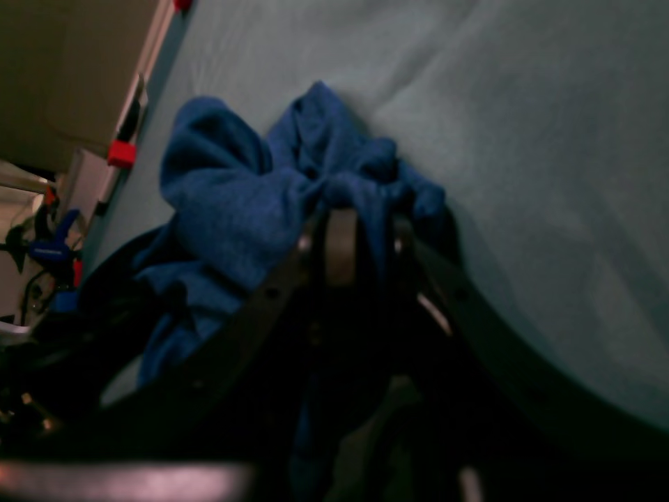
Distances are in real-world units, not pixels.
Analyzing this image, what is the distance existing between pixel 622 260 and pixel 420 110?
0.332 feet

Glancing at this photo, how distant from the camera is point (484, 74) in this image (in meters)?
0.142

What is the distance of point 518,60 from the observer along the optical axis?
0.132 meters

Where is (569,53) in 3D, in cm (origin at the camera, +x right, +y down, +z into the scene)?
(7.7, -6.5, 11.9)

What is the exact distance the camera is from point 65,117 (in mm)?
709

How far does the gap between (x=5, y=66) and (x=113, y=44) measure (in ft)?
0.530

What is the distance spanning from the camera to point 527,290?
0.116 meters

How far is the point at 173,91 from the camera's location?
1.540ft

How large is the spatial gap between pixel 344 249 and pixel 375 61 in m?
0.140

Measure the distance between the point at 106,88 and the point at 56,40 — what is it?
9.0 cm

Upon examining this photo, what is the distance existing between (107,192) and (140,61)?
0.748ft

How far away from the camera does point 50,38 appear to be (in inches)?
24.50

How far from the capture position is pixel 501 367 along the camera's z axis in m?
0.060

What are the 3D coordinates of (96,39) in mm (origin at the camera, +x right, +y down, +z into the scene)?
(-375, -336, 637)

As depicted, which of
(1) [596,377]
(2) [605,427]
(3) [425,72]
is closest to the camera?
(2) [605,427]

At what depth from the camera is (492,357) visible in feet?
0.201

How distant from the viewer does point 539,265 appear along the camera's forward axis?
0.376 ft

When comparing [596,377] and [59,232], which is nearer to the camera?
[596,377]

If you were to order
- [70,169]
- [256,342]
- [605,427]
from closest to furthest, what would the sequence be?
[605,427], [256,342], [70,169]

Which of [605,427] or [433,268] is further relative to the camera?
[433,268]

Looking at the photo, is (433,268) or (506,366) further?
(433,268)

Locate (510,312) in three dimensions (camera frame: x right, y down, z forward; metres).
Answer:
(0.057, 0.020, 0.119)
